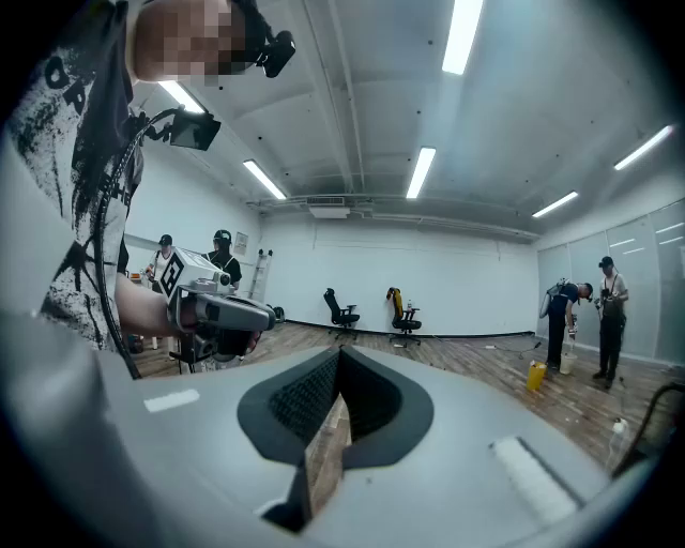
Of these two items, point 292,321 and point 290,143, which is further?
point 292,321

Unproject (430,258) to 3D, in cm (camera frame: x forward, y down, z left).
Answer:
(377.2, -23.2, -222.0)

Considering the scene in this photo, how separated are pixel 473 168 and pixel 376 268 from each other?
127.21 inches

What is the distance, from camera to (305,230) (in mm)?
4502

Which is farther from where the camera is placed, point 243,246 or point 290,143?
point 243,246

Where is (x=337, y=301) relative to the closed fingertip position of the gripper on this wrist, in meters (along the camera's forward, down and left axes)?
(4.014, 0.814, 0.114)

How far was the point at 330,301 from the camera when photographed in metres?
3.785

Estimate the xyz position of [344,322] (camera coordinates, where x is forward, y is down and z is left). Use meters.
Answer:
(3.646, 1.278, -0.041)

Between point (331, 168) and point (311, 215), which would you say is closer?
point (331, 168)

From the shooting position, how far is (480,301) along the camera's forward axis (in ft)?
11.143

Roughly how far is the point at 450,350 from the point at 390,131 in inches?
164.98

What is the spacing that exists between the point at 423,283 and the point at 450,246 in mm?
1196

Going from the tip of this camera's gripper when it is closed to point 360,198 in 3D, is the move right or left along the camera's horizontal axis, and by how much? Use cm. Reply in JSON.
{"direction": "right", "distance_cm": 42.5}

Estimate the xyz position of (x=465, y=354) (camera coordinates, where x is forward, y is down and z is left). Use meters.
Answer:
(2.419, 1.651, -2.321)

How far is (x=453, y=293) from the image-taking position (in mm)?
3570

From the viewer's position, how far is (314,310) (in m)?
4.221

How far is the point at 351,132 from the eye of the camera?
2139 millimetres

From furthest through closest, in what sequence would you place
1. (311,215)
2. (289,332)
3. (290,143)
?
(311,215)
(289,332)
(290,143)

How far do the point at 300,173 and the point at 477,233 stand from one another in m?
4.746

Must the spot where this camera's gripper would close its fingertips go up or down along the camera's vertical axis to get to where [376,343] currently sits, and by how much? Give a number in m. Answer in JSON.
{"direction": "down", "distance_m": 1.572}

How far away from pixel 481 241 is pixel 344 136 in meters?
4.156

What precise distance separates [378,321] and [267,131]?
4.596 meters

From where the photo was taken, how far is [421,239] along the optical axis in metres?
3.864

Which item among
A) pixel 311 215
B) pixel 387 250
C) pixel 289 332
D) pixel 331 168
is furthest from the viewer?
pixel 311 215

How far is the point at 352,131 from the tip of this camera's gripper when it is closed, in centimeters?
299.5

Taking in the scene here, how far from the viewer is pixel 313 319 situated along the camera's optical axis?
420.3cm

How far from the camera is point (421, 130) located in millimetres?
2025
